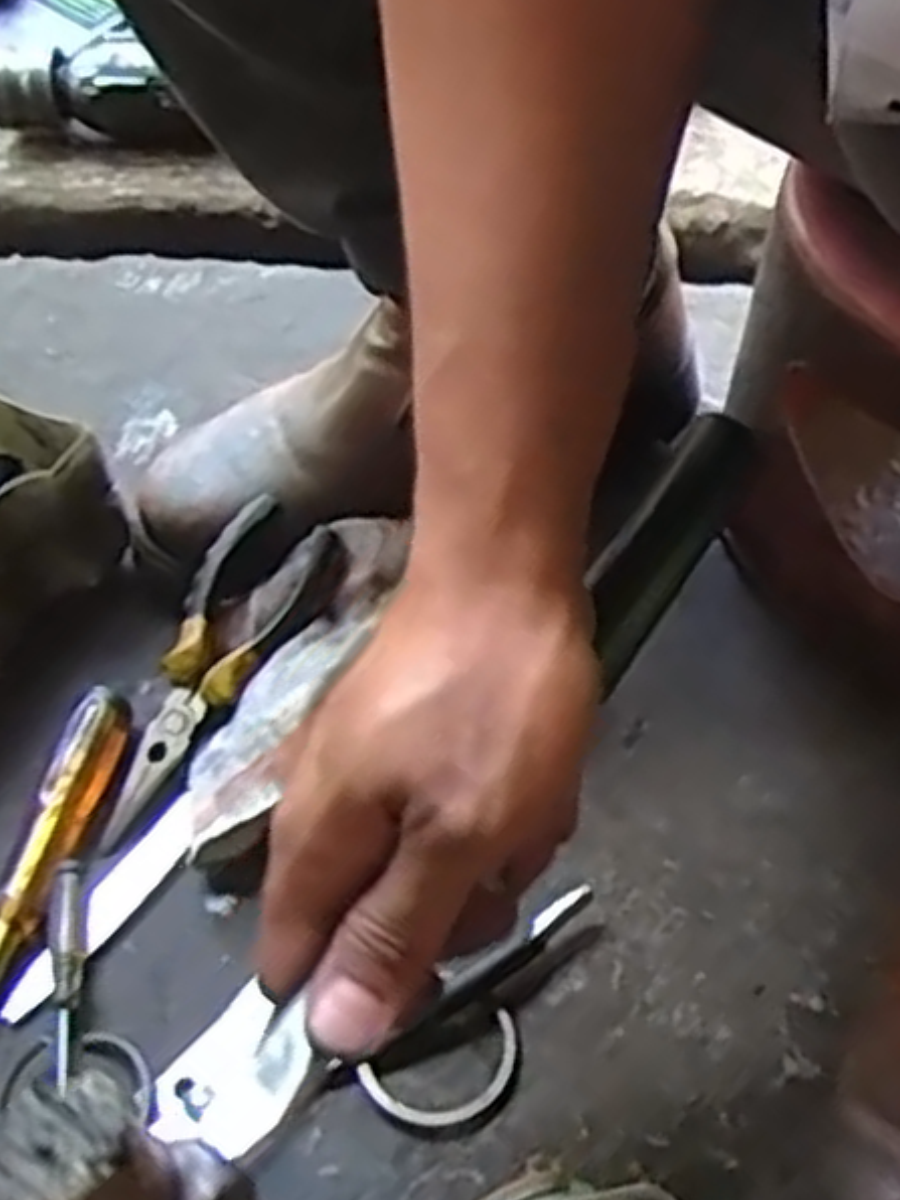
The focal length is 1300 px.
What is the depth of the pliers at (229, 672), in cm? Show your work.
Opposite edges: (345, 548), (98, 838)
Actual span parallel to the image plane ≈ 15.8 cm
Span in pixels = √((345 - 98)² + (838 - 548)²) = 381 px
Depth = focal length × actual span / span in pixels = 1300 × 15.8 / 381 = 53.9 cm
